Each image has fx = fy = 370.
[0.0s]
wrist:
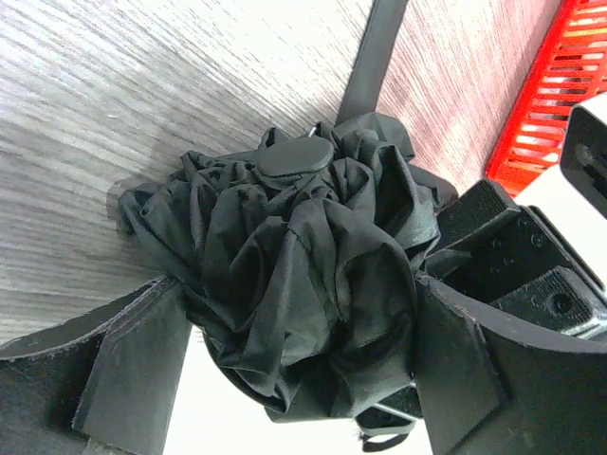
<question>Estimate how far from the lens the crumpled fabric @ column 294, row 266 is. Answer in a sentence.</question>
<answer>Looking through the camera, the crumpled fabric @ column 294, row 266 is about 105 mm away.</answer>
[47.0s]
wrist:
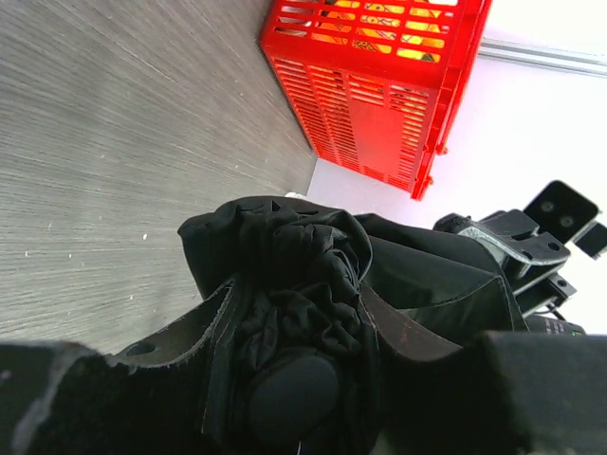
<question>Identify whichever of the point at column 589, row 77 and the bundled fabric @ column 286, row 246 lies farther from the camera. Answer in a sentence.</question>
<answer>Between the point at column 589, row 77 and the bundled fabric @ column 286, row 246, the more distant from the lens is the point at column 589, row 77.</answer>
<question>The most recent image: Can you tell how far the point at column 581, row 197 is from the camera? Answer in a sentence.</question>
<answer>The photo places the point at column 581, row 197 at a depth of 273 mm.</answer>
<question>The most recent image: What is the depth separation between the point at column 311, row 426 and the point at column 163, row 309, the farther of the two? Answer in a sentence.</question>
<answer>The front-to-back separation from the point at column 311, row 426 back to the point at column 163, row 309 is 341 mm.</answer>
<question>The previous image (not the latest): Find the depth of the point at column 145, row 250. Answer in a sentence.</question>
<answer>The depth of the point at column 145, row 250 is 135 mm.</answer>
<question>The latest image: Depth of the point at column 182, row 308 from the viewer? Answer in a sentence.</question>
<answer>From where the picture was taken, the point at column 182, row 308 is about 457 mm away.</answer>
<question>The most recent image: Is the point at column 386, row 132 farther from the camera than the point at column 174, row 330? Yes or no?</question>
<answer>Yes.</answer>
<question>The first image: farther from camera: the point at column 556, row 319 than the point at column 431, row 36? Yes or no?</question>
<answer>No.</answer>
